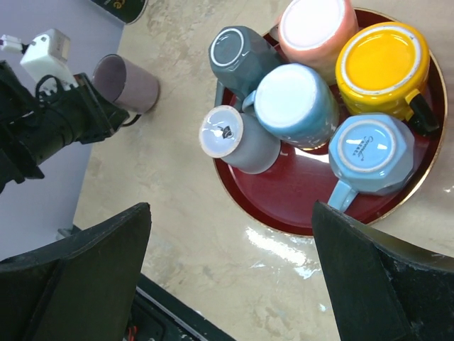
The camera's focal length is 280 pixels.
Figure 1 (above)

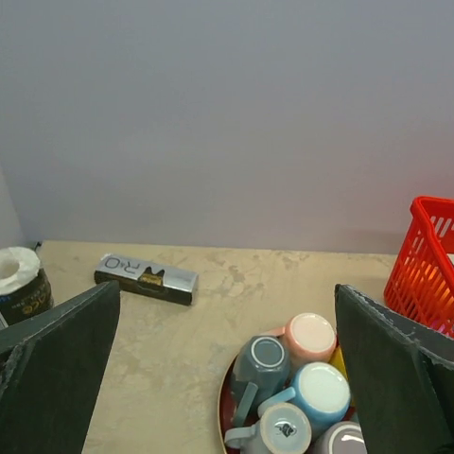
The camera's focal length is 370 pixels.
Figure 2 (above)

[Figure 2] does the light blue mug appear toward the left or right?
right
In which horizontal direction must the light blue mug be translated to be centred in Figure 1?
left
